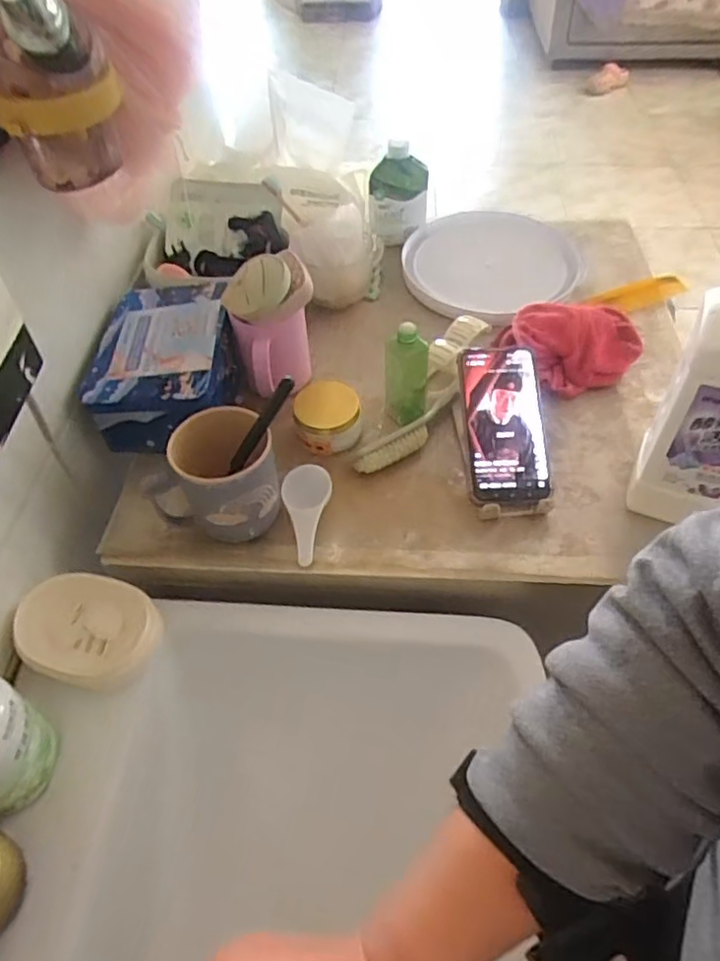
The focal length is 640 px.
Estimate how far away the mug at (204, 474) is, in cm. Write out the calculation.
Edge pixels: (222, 406), (222, 542)
True size parallel to the image plane: about 12.4 cm
Size in the image = 542 - 406 = 136 px
Distance = focal length * true size / size in the image = 640 * 12.4 / 136 = 58.4 cm
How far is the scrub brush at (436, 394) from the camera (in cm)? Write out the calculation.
Edge pixels: (477, 318), (368, 475)
True size parallel to the image plane: about 20.5 cm
Size in the image = sqrt((477 - 368)^2 + (475 - 318)^2) = 191 px
Distance = focal length * true size / size in the image = 640 * 20.5 / 191 = 68.7 cm
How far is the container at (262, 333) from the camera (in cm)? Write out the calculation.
Edge pixels: (256, 256), (297, 390)
True size parallel to the image plane: about 14.9 cm
Size in the image = sqrt((297 - 256)^2 + (390 - 256)^2) = 140 px
Distance = focal length * true size / size in the image = 640 * 14.9 / 140 = 68.1 cm
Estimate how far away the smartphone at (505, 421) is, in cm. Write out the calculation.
Edge pixels: (492, 347), (514, 513)
True size parallel to the image plane: about 16.3 cm
Size in the image = sqrt((514 - 492)^2 + (513 - 347)^2) = 167 px
Distance = focal length * true size / size in the image = 640 * 16.3 / 167 = 62.5 cm
